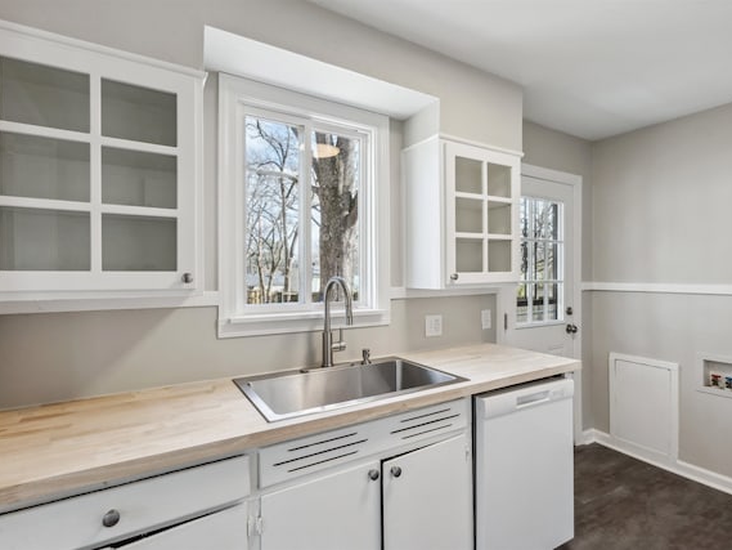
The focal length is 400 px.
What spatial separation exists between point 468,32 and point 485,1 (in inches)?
8.4

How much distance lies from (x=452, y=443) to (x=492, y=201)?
1.30 meters

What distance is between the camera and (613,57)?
2043 millimetres

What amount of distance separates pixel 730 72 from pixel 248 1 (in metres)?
2.54

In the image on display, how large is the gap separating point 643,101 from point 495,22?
1415 mm

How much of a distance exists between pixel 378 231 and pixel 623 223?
7.01 feet

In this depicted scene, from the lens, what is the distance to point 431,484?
4.96ft

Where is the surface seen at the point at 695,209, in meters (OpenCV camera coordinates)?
(2.24, -0.45, 2.69)

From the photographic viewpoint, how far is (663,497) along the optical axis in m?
2.46

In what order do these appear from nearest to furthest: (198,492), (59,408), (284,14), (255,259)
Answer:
(198,492), (59,408), (284,14), (255,259)

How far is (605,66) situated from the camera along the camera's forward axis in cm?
213

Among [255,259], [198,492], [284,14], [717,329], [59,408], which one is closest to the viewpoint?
[198,492]

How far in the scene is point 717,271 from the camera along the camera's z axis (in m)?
2.59

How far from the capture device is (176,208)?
1340mm

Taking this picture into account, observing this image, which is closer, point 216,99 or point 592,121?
point 216,99

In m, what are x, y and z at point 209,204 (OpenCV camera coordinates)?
(-0.67, -0.30, 1.69)

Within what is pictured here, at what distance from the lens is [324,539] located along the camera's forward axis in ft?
4.16

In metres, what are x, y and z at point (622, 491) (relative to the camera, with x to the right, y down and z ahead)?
(1.64, 1.39, 2.54)

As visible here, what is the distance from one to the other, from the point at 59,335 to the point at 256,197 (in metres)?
0.94

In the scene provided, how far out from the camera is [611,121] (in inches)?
113

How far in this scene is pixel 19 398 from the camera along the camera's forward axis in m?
1.34

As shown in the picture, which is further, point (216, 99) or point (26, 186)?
point (216, 99)

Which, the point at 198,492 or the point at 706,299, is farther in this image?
the point at 706,299
